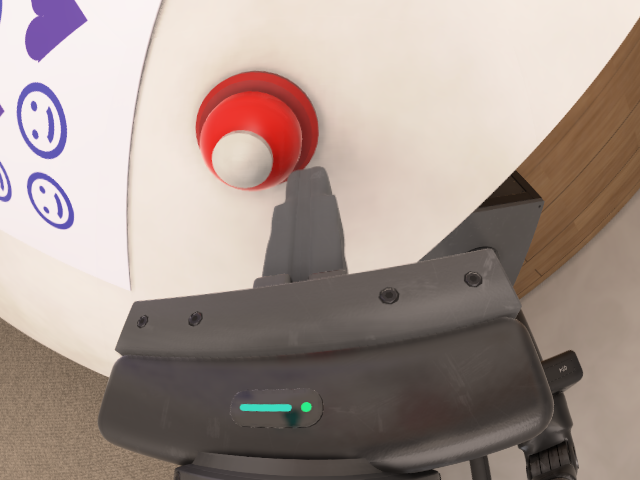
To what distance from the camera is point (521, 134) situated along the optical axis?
0.550ft

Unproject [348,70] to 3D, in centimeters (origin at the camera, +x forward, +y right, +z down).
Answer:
(14.7, 1.7, -9.9)

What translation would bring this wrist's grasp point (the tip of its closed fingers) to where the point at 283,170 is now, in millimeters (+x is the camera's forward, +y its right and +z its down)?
(3, -15, -9)

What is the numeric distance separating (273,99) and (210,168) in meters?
0.05

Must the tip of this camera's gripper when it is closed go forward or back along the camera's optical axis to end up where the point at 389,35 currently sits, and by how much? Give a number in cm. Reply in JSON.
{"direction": "back", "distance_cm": 2.0}

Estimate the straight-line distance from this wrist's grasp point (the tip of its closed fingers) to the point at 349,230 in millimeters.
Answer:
87

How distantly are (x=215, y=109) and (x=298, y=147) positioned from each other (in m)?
0.05

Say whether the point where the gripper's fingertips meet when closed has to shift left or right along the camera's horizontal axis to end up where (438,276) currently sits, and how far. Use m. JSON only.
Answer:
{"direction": "right", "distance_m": 0.033}

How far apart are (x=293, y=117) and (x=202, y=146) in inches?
2.11

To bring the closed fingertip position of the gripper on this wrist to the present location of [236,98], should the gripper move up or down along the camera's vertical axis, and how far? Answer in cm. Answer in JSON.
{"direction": "up", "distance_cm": 4.4}

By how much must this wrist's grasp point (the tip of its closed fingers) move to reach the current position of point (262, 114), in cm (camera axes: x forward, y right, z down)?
(-1.8, -2.4, -3.3)

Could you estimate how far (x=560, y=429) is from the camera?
1.218ft

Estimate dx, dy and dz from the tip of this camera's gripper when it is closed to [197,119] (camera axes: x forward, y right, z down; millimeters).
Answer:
(5, -72, -45)

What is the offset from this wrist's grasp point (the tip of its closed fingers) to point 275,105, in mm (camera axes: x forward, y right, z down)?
(-14, -18, -40)

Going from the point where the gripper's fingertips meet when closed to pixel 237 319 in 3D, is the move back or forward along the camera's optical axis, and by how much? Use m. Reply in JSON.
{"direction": "back", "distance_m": 0.084}

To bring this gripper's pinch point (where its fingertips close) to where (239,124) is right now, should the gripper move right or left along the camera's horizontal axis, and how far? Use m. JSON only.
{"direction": "left", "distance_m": 0.035}

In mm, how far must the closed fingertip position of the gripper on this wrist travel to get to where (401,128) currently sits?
75

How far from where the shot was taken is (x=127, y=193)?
0.647 ft

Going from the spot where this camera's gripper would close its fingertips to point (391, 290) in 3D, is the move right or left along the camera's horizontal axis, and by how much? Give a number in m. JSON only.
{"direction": "right", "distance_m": 0.021}

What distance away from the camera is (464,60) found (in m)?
0.14
